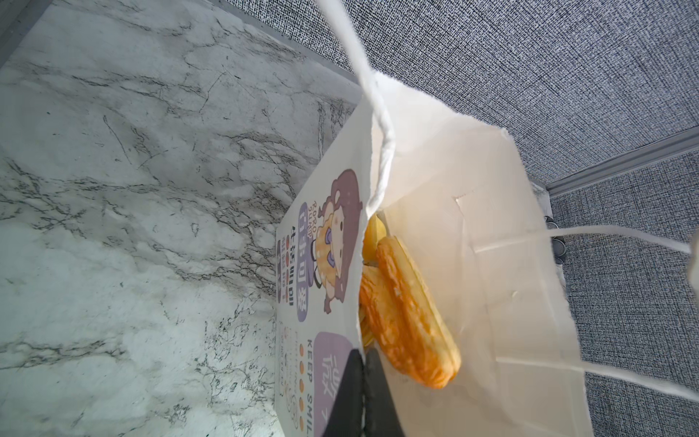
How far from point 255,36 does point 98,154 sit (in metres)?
0.283

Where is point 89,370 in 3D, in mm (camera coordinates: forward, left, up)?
(226, 250, -128)

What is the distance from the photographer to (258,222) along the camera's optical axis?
0.332 meters

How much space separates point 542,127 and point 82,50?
0.861 m

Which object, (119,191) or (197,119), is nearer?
(119,191)

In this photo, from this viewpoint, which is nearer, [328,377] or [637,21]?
[328,377]

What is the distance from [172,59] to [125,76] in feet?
0.199

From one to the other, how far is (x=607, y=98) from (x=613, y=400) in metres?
0.689

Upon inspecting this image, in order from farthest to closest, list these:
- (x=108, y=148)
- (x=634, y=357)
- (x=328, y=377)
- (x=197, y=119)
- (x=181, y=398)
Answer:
(x=634, y=357)
(x=197, y=119)
(x=108, y=148)
(x=181, y=398)
(x=328, y=377)

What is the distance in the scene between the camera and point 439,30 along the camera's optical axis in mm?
450

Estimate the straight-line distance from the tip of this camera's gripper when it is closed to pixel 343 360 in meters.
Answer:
0.016

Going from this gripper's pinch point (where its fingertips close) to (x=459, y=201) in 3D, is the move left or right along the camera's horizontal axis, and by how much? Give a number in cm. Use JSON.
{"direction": "right", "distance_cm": 7.5}

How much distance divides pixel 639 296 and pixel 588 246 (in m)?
0.154

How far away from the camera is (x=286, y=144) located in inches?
15.01

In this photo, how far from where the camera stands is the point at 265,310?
30.9 cm

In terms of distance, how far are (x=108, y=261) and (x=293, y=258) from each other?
23.5cm

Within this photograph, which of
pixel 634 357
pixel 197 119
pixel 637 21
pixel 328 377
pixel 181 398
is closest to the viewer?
pixel 328 377

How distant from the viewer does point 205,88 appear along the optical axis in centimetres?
34.1

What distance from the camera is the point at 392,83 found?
0.101 m

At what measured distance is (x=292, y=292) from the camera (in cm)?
15.3

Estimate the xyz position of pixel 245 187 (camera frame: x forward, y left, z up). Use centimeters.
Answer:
(33.4, 15.4, 4.5)

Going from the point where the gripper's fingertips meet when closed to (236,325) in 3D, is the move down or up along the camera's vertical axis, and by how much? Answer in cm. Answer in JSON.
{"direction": "down", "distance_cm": 6.3}

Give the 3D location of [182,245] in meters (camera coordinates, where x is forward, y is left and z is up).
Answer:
(0.284, 0.205, -0.025)

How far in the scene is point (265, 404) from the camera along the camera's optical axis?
285 mm

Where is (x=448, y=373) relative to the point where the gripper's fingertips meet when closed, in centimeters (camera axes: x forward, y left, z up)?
(2.5, -4.5, -1.7)

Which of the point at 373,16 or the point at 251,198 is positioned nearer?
the point at 251,198

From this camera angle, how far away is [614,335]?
0.637 metres
